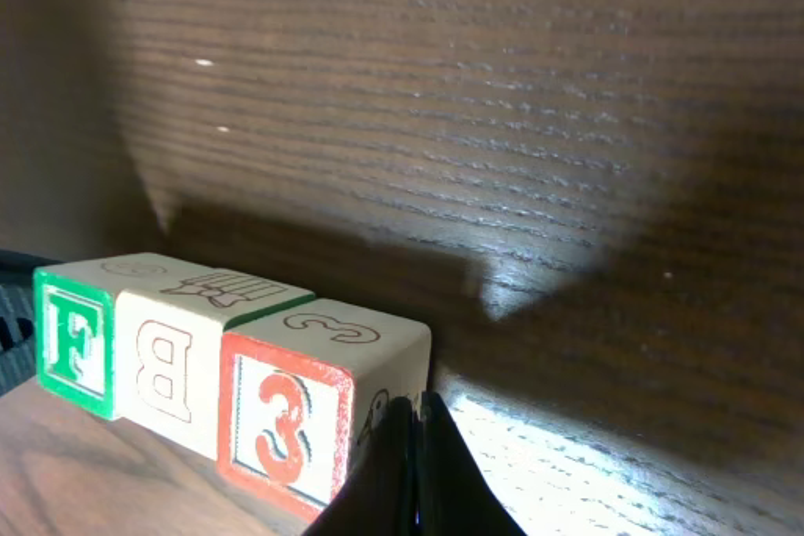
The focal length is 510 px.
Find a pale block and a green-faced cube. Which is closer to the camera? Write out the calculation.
Pale block: pixel (318, 362), depth ≈ 8.4 cm
Green-faced cube: pixel (79, 287), depth ≈ 11.3 cm
Compare the depths: 8.4 < 11.3
Answer: pale block
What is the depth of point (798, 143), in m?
0.075
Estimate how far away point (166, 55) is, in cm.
13.6
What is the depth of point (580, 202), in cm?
9.2
